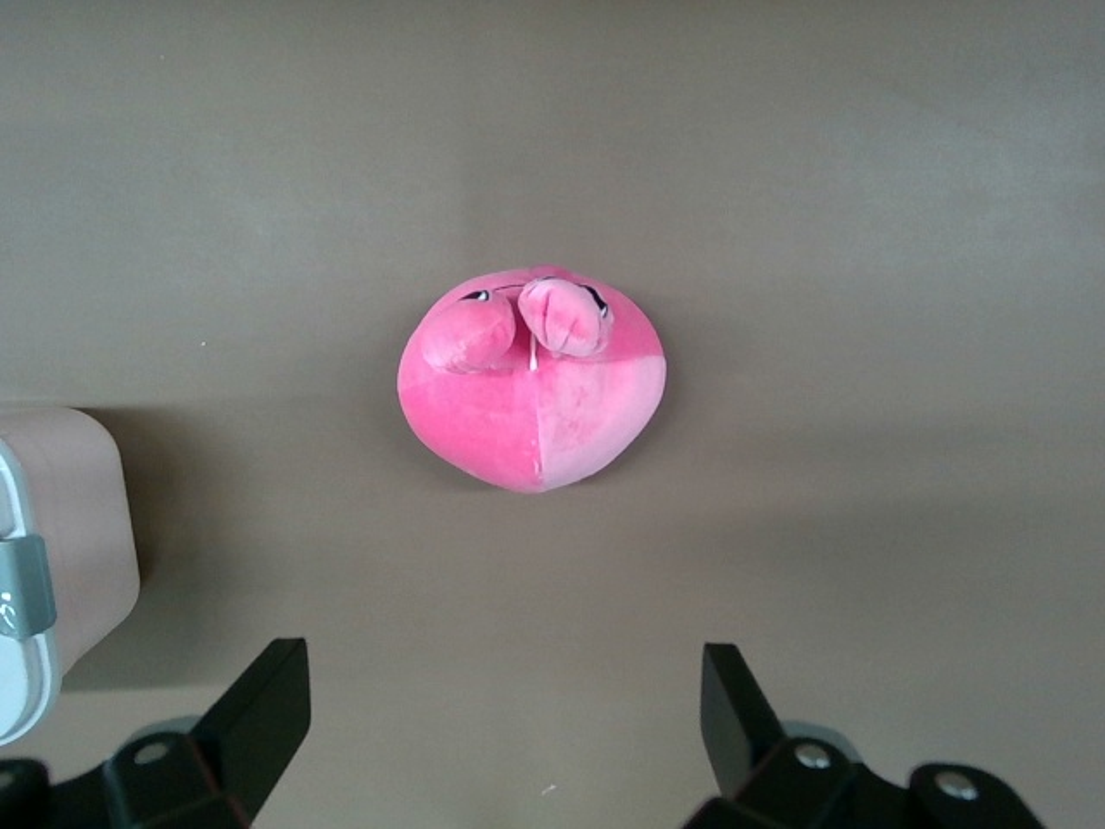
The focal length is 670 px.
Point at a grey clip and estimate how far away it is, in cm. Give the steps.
Location: (28, 612)
Edge pixels: (28, 536), (28, 638)
Size in the image = 638 - 536 = 102 px
True size ≈ 6.4 cm
Distance = focal length × true size / size in the image = 670 × 6.4 / 102 = 42.0 cm
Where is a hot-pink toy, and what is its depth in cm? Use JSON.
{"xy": [530, 370], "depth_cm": 39.8}
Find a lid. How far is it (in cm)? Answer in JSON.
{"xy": [28, 651], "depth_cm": 42.9}
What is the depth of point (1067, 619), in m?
0.575
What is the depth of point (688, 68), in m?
0.504
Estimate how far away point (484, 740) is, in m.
0.607
